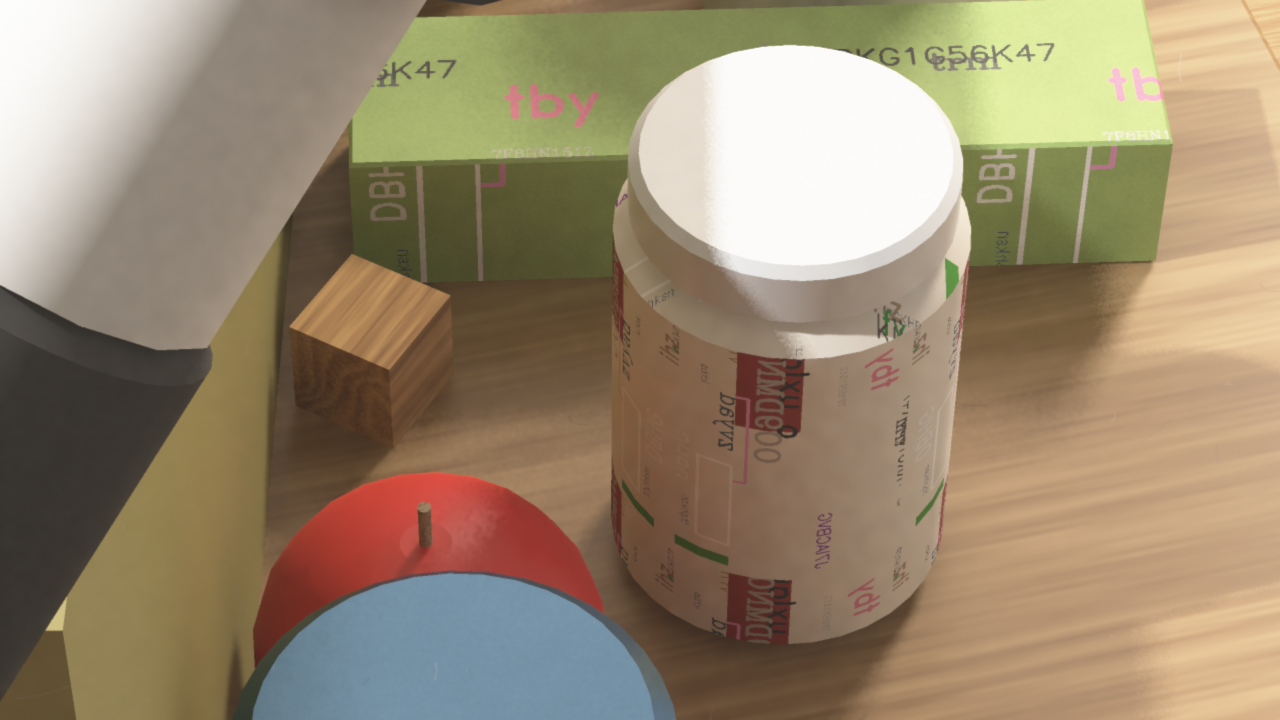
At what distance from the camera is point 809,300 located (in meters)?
0.73

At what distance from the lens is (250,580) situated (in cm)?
79.3

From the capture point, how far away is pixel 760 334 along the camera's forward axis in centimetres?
73.8

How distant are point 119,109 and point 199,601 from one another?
14.19 inches

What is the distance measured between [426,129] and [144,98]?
511mm

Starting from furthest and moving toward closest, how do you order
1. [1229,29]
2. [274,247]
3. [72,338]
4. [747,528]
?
[1229,29]
[274,247]
[747,528]
[72,338]

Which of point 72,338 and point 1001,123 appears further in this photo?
point 1001,123

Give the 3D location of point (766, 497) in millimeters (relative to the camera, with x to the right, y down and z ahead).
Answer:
(24, 26, 766)

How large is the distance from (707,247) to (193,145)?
38.7 centimetres

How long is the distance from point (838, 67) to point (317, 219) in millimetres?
168

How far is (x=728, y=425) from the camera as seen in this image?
754 mm

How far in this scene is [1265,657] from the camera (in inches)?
31.71

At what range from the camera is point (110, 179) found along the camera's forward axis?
346mm

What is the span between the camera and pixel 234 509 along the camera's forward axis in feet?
2.49

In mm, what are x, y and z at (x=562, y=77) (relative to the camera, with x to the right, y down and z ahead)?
(-17, -61, 865)

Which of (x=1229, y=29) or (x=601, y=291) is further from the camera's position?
(x=1229, y=29)

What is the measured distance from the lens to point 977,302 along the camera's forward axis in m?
0.87

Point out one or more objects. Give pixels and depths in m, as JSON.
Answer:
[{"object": "box", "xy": [567, 94], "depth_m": 0.861}]
